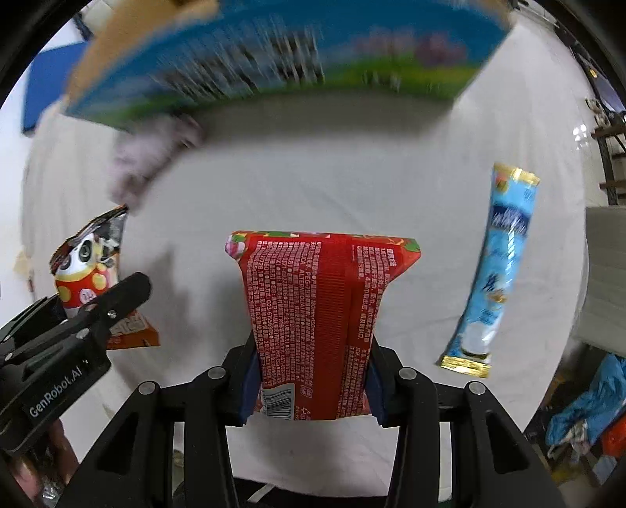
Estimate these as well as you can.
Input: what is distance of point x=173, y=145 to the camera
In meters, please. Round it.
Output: 0.17 meters
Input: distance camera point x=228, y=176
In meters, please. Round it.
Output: 0.18 meters
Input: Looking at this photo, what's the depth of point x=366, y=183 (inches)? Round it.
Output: 6 inches
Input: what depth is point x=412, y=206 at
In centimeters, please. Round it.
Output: 16 centimeters
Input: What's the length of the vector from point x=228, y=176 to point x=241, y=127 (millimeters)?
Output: 43 millimeters
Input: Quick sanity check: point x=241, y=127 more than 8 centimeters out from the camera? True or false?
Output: true
